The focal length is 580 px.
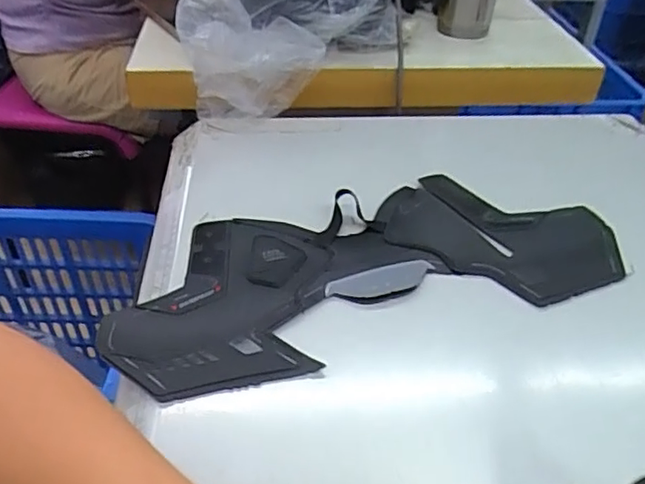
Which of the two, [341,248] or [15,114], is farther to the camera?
[15,114]

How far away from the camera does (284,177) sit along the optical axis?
1.797ft

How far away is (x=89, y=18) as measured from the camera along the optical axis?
3.323ft

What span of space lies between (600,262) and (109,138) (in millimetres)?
917

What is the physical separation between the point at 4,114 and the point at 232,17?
776mm

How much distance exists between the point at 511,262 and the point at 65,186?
0.99m

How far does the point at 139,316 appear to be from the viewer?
405 mm

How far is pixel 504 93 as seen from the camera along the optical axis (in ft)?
2.32

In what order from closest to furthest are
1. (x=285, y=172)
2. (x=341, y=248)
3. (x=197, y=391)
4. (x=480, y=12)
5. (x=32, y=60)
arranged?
(x=197, y=391) < (x=341, y=248) < (x=285, y=172) < (x=480, y=12) < (x=32, y=60)

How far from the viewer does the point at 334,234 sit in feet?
1.60

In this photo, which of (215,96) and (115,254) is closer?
(215,96)

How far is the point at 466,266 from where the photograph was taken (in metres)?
0.45

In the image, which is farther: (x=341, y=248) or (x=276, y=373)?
(x=341, y=248)

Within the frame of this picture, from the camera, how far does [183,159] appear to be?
0.58 metres

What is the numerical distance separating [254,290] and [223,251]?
5.2cm

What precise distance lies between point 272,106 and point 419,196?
207mm

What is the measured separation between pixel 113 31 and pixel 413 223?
0.78 m

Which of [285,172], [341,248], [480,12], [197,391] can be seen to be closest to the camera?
[197,391]

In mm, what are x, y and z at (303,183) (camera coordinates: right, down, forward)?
(-18, -55, 537)

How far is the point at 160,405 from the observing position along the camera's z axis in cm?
35.8

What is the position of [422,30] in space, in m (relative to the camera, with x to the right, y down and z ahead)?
(0.126, -0.266, 0.729)

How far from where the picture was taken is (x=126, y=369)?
371 mm

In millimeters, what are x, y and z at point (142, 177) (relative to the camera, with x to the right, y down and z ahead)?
(-360, -129, 1156)
